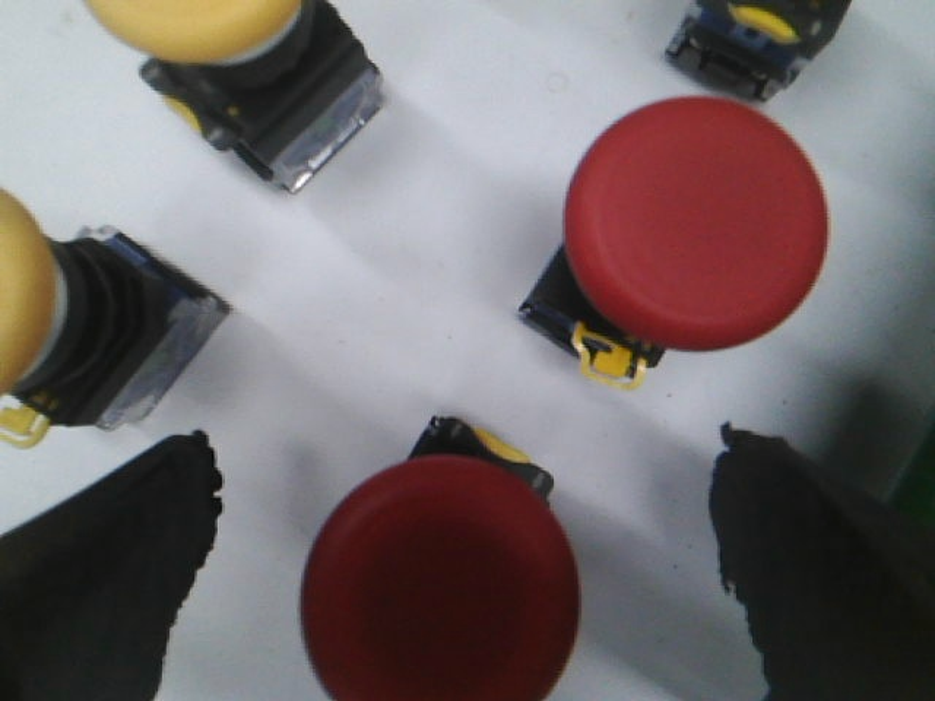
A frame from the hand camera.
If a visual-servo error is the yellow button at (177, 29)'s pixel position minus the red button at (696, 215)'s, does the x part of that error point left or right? left
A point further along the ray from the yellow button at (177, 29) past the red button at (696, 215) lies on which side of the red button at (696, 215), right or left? right
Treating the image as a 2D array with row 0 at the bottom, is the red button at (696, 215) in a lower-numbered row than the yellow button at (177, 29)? yes
